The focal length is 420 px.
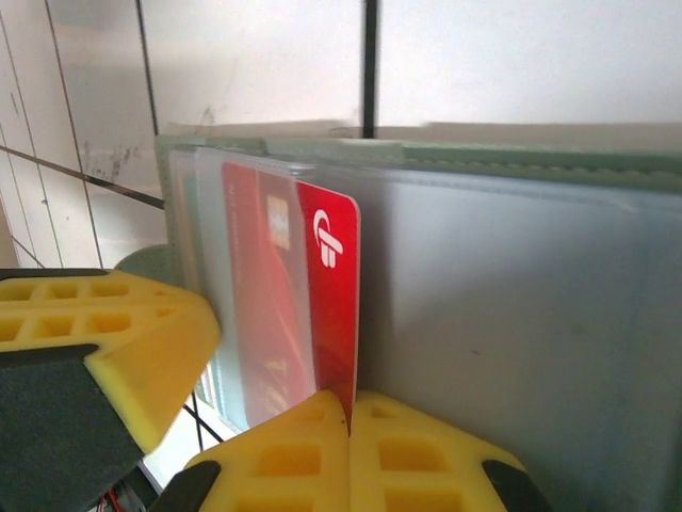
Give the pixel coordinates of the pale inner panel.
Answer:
(513, 352)

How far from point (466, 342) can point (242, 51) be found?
3.44 inches

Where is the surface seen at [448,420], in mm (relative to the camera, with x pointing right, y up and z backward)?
(21, -31, -81)

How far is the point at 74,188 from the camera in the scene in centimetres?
24.1

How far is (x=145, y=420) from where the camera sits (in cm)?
10.7

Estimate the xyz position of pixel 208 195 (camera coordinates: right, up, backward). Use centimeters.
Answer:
(-3.8, 1.9, -12.1)

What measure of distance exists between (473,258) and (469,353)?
18 millimetres

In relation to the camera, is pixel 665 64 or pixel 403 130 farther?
pixel 403 130

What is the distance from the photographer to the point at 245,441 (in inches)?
2.74

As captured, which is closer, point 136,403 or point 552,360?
point 552,360

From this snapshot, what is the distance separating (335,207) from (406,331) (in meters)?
0.028

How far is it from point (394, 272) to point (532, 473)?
0.139 ft

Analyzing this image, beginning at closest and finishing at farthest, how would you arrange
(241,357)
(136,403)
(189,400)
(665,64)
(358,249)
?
(665,64), (358,249), (136,403), (241,357), (189,400)

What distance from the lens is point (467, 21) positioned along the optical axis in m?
0.065

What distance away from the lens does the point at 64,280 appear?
0.414 feet

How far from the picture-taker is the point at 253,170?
0.100 meters

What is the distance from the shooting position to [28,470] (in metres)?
0.097

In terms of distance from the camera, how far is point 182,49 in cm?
12.4
